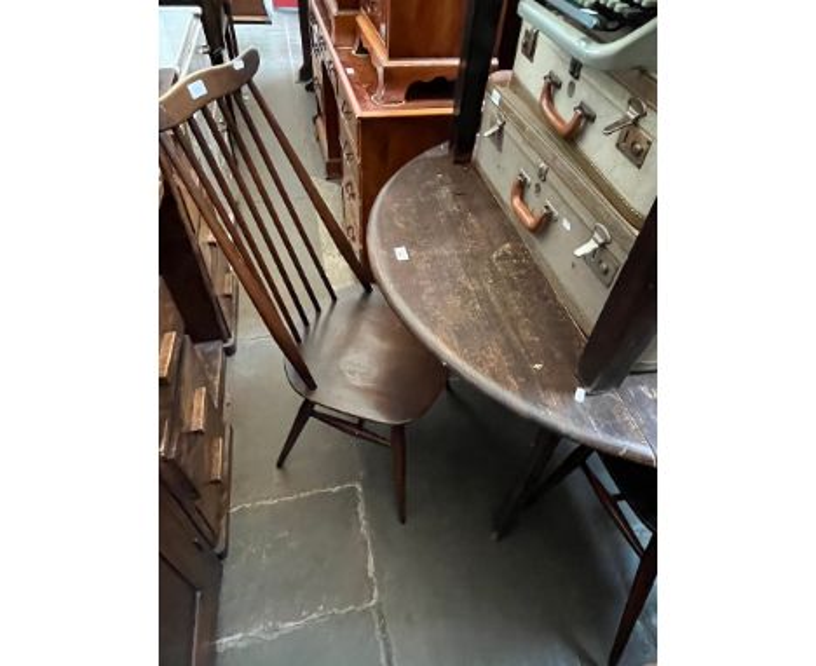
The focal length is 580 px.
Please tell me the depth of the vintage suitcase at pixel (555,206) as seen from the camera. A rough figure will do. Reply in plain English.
The picture puts the vintage suitcase at pixel (555,206) at a depth of 88 cm.
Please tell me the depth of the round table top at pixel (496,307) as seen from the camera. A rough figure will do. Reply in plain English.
The picture puts the round table top at pixel (496,307) at a depth of 88 cm.
